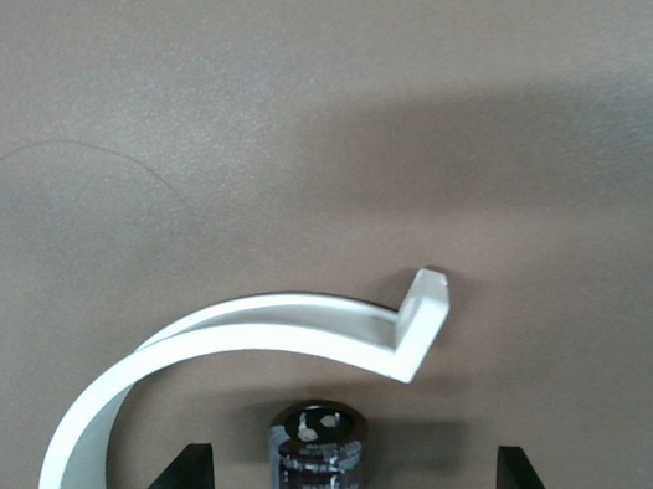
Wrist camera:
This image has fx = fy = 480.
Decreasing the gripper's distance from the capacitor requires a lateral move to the left.
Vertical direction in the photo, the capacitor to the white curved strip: up.
